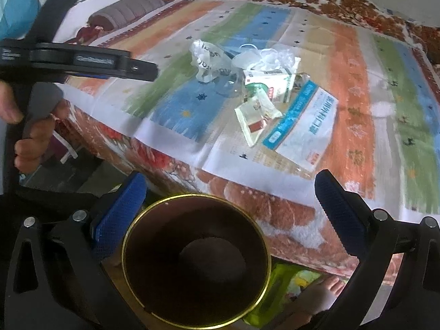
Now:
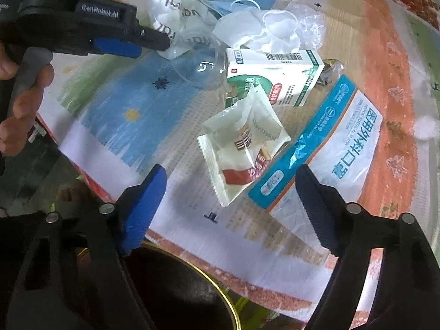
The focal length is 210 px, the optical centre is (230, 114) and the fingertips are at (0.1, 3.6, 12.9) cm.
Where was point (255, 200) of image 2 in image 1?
[266, 145]
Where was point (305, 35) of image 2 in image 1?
[283, 60]
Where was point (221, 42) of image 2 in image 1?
[239, 68]
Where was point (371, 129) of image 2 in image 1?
[330, 107]
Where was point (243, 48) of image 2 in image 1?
[251, 69]
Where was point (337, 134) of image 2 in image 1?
[307, 110]
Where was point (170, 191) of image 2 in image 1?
[218, 147]
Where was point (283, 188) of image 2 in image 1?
[281, 139]
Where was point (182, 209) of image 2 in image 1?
[226, 155]
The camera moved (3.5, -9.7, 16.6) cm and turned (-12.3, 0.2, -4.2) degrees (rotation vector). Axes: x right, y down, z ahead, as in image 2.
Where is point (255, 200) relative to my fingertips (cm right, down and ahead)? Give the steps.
In image 1: (266, 145)
Lens distortion: small
With the camera's turn undone = (266, 145) rotated by (12.3, -0.2, 4.2) degrees = (264, 102)
Shift in y = 102 − 200 = -98 px
Pixels from centre = 102 − 114 = -12 px
Depth = (focal length × move down − pixels from centre × move ahead) ÷ shift = (210 × (-9.7) − (-12) × 16.6) ÷ (-98) = (-2037 − (-199.2)) ÷ (-98) = -1837.8 ÷ (-98) = 18.8 cm
Right of the camera ≈ 2.4 cm
Down from the camera ≈ 8.2 cm
Offset = (right, down, depth) − fingertips = (2.4, 8.2, 18.8) − (0.1, 3.6, 12.9) = (2.3, 4.6, 5.9) cm
Between the fingers? no
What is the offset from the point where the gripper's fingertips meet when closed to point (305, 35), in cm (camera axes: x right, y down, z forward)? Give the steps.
In image 1: (283, 60)
Lens distortion: too large to triangulate
Depth ≈ 19.1 cm
Right of the camera ≈ 7.5 cm
Down from the camera ≈ -7.9 cm
Offset = (right, down, depth) − fingertips = (7.5, -7.9, 19.1) − (0.1, 3.6, 12.9) = (7.4, -11.5, 6.2) cm
Between the fingers? no
